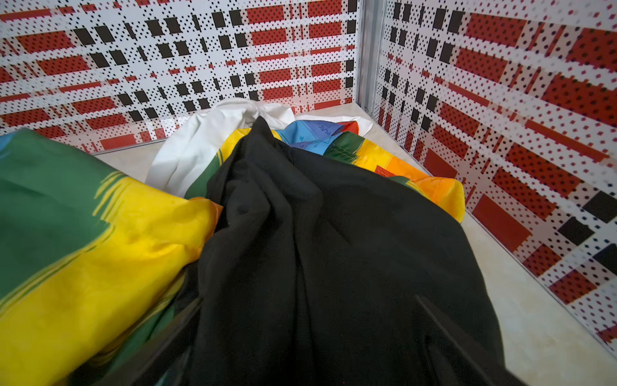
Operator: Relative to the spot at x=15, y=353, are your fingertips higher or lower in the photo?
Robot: higher
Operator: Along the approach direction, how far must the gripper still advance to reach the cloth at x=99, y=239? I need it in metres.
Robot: 0.030 m
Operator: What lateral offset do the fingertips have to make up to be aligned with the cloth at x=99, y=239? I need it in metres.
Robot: left 0.110 m
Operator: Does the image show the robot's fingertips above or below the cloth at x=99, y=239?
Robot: below
